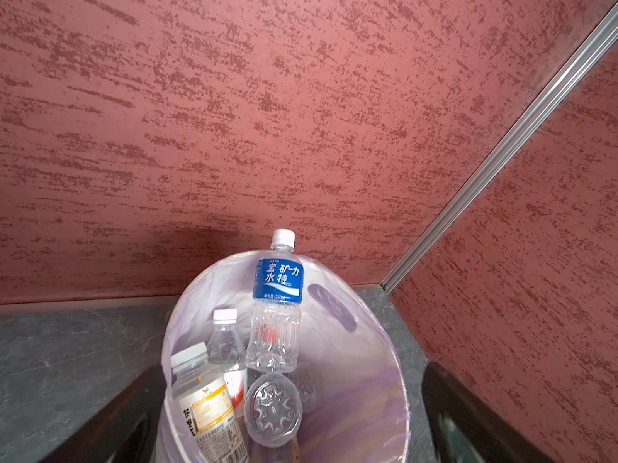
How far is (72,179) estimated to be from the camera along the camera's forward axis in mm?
346

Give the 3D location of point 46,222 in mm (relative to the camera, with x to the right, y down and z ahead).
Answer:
(-398, -12, 370)

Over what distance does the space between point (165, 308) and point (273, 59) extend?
49.0cm

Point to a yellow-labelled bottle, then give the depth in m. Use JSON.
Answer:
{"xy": [206, 404], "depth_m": 0.262}

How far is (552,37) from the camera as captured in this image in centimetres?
52.8

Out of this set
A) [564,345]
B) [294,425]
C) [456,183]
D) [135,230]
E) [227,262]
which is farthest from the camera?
[456,183]

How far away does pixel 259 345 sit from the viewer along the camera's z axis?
296 millimetres

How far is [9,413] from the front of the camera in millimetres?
339

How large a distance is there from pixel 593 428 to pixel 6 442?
100.8cm

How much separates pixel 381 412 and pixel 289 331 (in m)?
0.135

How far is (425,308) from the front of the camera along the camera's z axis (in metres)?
0.872

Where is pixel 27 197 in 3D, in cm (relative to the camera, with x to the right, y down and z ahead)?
(-39.4, -4.5, 33.9)

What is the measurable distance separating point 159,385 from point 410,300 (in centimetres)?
93.5

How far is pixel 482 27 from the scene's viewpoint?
1.461 feet

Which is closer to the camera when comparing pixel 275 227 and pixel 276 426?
pixel 276 426

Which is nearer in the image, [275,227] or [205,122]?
[205,122]

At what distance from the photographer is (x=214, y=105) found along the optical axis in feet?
1.164

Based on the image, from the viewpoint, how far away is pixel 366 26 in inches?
14.45

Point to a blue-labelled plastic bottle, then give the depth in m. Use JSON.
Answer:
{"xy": [278, 281], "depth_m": 0.309}
